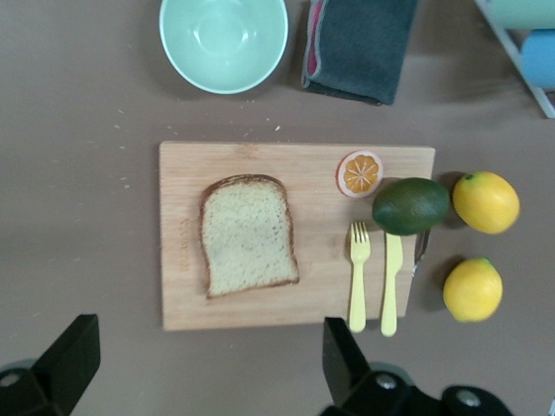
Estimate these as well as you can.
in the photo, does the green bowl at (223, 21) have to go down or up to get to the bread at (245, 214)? Down
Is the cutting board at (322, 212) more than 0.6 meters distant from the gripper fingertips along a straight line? No
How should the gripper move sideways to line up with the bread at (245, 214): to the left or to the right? Right
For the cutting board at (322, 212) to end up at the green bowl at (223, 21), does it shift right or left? Left
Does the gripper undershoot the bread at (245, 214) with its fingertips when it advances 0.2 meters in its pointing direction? Yes
